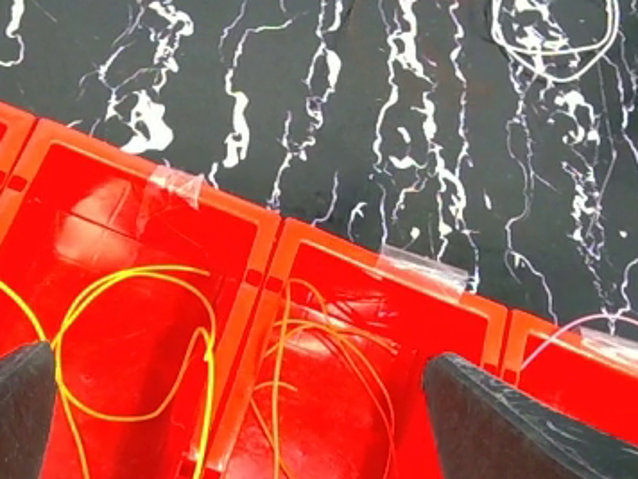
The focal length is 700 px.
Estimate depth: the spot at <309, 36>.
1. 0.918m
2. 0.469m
2

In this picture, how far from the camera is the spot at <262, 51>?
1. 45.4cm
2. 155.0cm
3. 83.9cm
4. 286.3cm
1

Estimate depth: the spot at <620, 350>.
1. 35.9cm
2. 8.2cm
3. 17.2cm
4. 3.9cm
1

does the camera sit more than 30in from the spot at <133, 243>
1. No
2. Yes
1

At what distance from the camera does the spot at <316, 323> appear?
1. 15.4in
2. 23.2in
1

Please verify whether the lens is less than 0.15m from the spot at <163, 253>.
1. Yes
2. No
2

